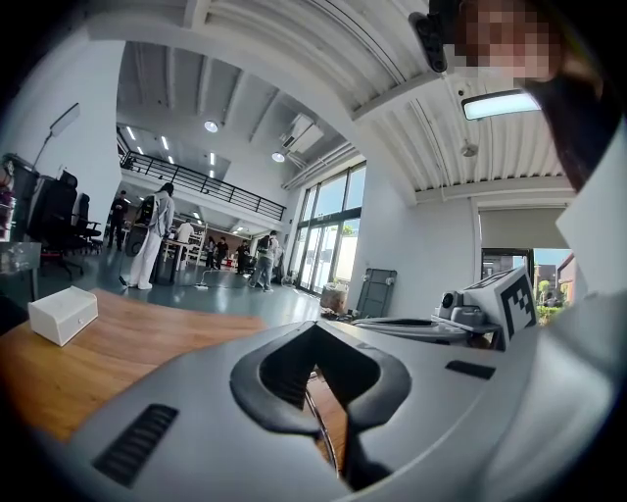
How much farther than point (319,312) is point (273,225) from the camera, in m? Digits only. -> 3.63
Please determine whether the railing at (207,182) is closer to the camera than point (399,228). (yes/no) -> No
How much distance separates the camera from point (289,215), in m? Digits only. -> 6.66
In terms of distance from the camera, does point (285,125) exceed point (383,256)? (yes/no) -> Yes
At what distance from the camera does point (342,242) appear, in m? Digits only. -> 4.37
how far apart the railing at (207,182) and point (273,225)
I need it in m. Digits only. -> 3.63
